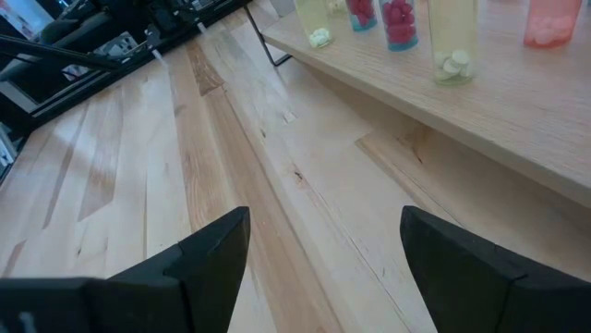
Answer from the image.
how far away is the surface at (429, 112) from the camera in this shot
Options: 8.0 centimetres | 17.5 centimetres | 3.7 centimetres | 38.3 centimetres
17.5 centimetres
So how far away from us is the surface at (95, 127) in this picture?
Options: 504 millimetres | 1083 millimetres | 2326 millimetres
504 millimetres
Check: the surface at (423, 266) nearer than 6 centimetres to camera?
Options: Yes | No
No
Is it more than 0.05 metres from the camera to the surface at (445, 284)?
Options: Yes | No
Yes
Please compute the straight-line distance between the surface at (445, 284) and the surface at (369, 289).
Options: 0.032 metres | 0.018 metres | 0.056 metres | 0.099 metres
0.099 metres
